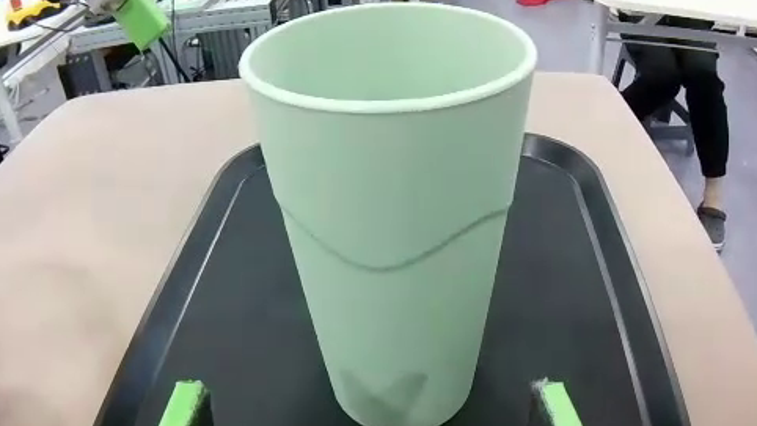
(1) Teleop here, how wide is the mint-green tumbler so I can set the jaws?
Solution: about 7.2 centimeters
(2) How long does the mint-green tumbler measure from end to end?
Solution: about 14.9 centimeters
